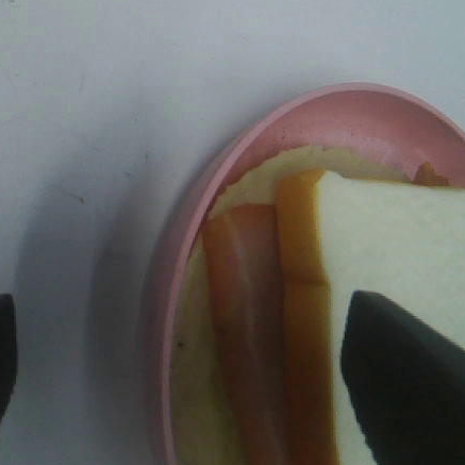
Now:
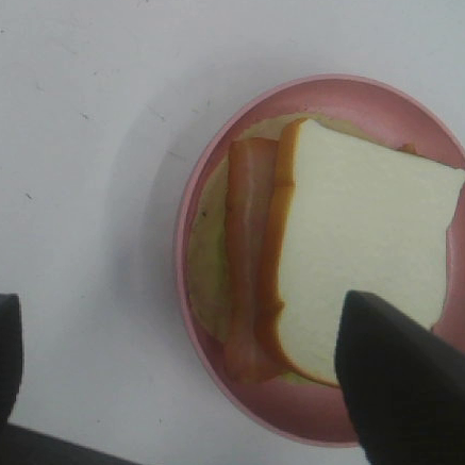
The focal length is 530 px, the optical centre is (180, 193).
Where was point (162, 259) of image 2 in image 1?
[125, 432]
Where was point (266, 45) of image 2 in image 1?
[209, 48]
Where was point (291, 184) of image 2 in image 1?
[320, 283]
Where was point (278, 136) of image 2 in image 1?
[269, 197]
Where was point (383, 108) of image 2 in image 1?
[385, 119]
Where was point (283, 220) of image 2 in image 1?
[323, 346]
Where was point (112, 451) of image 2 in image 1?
out of view
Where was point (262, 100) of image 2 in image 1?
[244, 149]
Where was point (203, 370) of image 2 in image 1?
out of view
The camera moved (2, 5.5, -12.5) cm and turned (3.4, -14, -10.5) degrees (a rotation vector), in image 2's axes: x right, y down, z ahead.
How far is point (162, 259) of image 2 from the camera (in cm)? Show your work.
Same point in image 1: (125, 432)
Lens distortion: small
Without the rotation = (125, 432) rotated by (-3.4, 14, 10.5) degrees = (208, 467)
Disparity in y = 467 − 259 = 208 px
Pixels from centre = 467 − 193 = 274 px
Depth = (focal length × move down − pixels from centre × move ahead) ÷ disparity = (530 × 5.5 − 274 × (-12.5)) ÷ 208 = (2915 − (-3425)) ÷ 208 = 6340 ÷ 208 = 30.5 cm
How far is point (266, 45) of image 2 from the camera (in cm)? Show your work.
Same point in image 1: (209, 48)
Lens distortion: small
Without the rotation = (209, 48) rotated by (-3.4, 14, 10.5) degrees = (366, 95)
Disparity in x = 366 − 266 = 100 px
Pixels from centre = 366 − 180 = 186 px
Depth = (focal length × move right − pixels from centre × move ahead) ÷ disparity = (530 × 2 − 186 × (-12.5)) ÷ 100 = (1060 − (-2325)) ÷ 100 = 3385 ÷ 100 = 33.9 cm
